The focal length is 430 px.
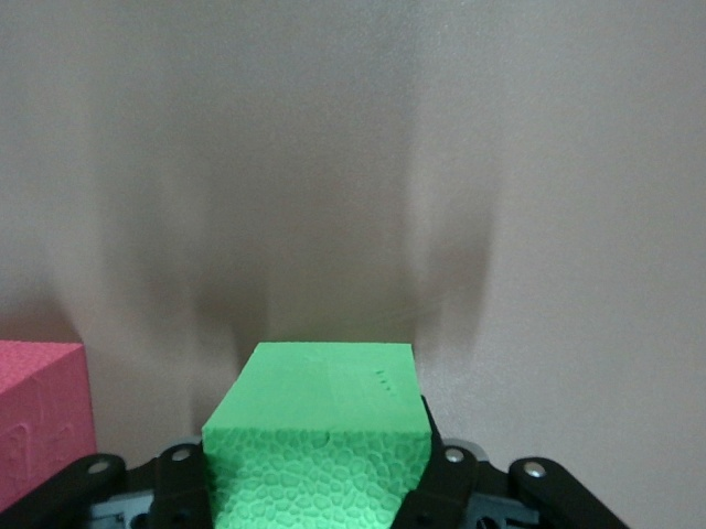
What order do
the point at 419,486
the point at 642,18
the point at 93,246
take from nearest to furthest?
the point at 419,486
the point at 642,18
the point at 93,246

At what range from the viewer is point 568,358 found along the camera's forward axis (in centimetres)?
16.4

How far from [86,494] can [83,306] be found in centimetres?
9.0

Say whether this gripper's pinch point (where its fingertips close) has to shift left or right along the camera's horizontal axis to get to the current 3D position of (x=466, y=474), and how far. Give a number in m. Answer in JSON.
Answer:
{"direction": "right", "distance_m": 0.038}

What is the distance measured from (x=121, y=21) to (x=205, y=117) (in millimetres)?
40

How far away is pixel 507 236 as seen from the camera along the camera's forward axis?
0.505 ft

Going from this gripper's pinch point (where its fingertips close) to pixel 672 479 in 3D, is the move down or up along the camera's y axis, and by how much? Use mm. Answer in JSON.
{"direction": "down", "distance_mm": 25}

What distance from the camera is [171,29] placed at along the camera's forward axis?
0.465 ft

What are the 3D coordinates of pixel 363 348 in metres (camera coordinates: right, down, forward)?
(0.003, 0.029, 0.159)

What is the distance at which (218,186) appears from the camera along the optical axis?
15.3 cm

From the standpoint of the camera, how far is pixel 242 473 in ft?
0.349

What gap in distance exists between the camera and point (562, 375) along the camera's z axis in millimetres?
165

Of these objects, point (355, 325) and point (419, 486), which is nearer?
point (419, 486)

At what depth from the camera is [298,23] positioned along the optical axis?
5.53 inches

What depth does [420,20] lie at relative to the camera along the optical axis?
5.49 inches

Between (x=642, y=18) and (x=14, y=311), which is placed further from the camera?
(x=14, y=311)

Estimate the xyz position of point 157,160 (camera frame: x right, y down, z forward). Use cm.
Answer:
(-7.1, -3.9, 15.2)

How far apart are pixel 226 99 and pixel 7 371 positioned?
0.120 meters

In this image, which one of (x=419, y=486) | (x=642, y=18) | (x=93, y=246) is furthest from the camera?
(x=93, y=246)

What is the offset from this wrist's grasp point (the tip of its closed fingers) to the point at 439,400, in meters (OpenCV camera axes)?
(0.043, -0.010, 0.005)

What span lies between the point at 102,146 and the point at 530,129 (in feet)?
0.493

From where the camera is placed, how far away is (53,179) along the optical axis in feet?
0.505

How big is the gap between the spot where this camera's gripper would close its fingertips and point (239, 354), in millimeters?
46

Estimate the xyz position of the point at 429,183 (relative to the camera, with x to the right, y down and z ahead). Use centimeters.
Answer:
(2.6, -3.0, 15.1)

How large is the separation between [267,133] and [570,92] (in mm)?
104

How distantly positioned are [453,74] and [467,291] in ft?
0.249

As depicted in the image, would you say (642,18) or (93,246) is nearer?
(642,18)
